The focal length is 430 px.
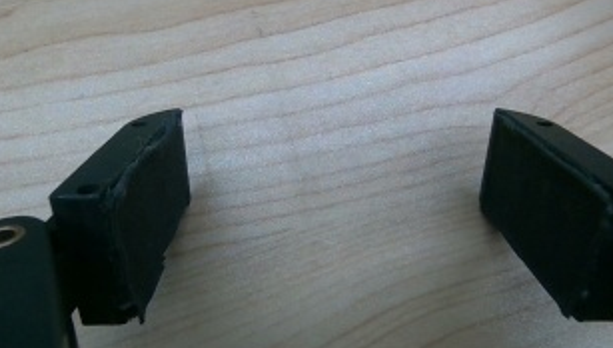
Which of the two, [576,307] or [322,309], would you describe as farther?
[322,309]

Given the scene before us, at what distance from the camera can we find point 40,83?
11.7 centimetres

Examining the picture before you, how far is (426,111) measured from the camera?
0.116 m

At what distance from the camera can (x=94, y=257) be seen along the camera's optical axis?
0.066 m

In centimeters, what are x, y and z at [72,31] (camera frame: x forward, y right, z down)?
(12.4, -6.8, -4.2)

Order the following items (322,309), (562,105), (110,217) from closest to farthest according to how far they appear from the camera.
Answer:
(110,217) → (322,309) → (562,105)

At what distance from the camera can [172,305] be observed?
97 mm

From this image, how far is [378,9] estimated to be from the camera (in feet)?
0.424

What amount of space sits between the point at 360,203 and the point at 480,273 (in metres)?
0.032

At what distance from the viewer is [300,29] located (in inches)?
4.95

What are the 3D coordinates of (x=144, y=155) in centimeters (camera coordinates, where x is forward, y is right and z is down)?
(7.4, -2.8, -0.3)

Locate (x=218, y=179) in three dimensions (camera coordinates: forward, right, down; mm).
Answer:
(108, -22, 1)

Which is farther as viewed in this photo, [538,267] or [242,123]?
[242,123]

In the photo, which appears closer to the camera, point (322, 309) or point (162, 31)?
point (322, 309)

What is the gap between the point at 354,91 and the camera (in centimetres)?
11.8

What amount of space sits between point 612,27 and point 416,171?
0.081 m

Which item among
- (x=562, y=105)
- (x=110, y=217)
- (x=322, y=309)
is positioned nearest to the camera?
(x=110, y=217)

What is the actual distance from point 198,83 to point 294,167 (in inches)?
1.43

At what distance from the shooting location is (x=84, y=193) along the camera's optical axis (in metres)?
0.065

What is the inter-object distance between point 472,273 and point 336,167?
0.040 meters

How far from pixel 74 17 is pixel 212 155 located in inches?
2.48

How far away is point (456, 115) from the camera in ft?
0.382

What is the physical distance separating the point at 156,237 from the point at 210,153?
0.036 metres
